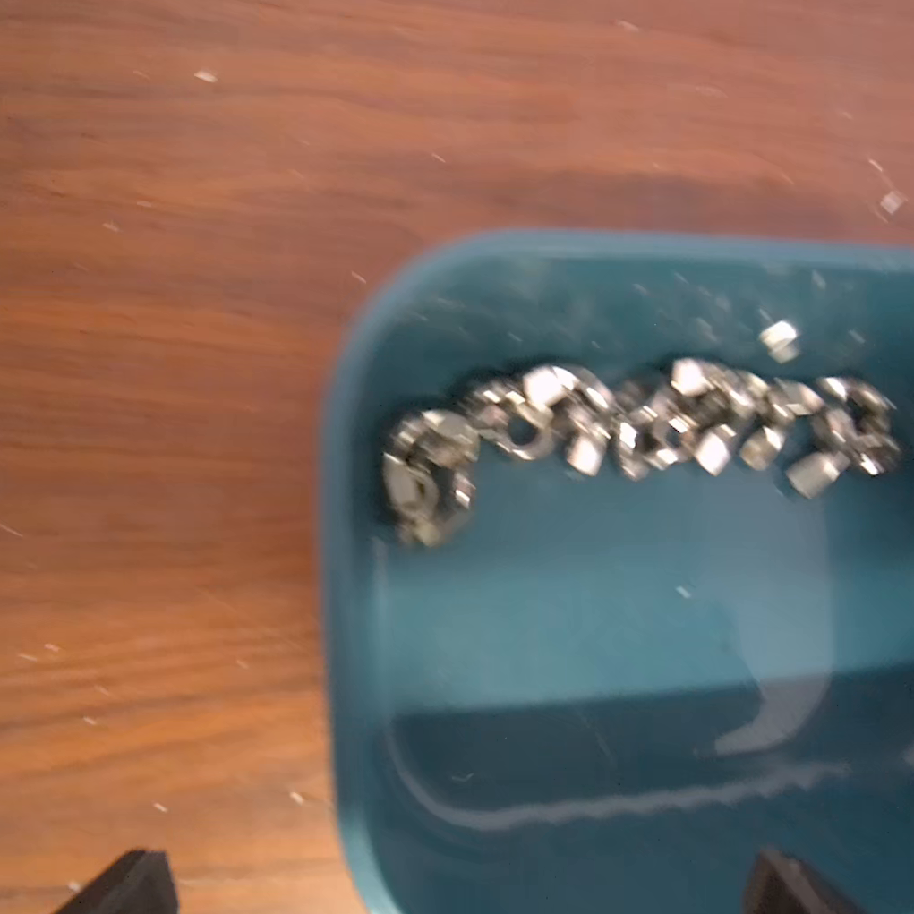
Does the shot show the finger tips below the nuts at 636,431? Yes.
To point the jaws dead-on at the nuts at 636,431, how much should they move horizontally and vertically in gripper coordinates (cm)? Right by 6.1 centimeters, up by 2.2 centimeters.
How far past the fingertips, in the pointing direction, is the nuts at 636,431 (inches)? About 5.2 inches.
